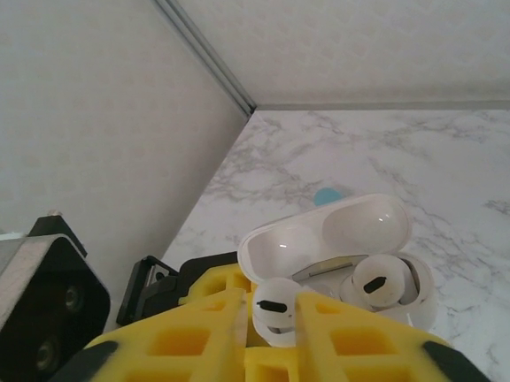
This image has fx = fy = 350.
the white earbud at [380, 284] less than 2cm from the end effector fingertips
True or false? false
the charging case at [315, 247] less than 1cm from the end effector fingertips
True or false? false
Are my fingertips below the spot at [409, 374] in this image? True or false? false
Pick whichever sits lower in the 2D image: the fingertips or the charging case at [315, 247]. the fingertips
